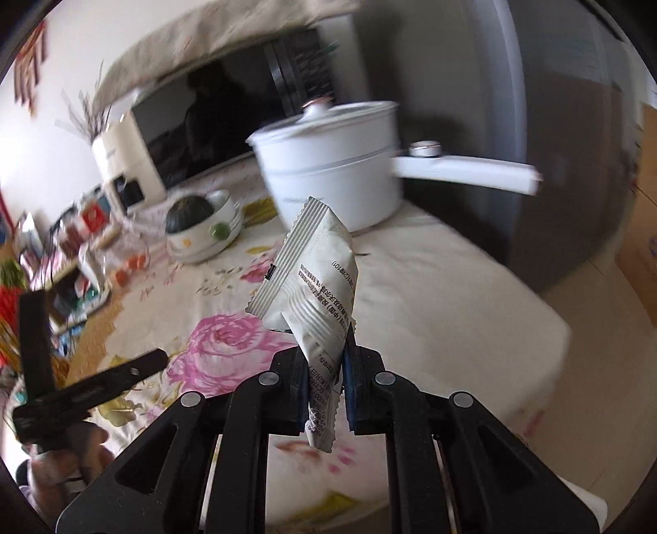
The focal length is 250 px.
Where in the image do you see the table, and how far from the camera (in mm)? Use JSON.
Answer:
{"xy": [452, 288], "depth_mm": 257}

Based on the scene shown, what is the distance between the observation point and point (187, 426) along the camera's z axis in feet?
0.17

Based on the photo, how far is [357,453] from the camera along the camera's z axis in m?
0.16

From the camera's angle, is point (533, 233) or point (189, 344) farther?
point (533, 233)

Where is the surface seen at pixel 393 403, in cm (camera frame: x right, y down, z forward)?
(1.9, 3.9, 6.4)

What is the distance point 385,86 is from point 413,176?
45.3cm

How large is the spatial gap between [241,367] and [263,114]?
0.48 metres

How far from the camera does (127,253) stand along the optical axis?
53.6 centimetres

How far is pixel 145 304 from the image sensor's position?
0.39 m

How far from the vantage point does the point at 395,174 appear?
1.126 feet

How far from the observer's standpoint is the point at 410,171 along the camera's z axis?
324mm

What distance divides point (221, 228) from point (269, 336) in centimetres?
20.3

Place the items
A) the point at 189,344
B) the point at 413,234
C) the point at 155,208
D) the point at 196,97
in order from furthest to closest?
1. the point at 155,208
2. the point at 196,97
3. the point at 413,234
4. the point at 189,344

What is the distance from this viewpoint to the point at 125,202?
527 mm

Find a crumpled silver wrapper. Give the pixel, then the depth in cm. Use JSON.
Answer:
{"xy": [312, 284], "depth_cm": 10.5}

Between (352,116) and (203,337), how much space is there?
0.34m

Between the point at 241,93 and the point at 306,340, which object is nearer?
the point at 306,340

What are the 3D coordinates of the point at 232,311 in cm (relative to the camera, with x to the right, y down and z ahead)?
(-12.8, 5.8, 31.9)

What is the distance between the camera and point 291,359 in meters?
0.09
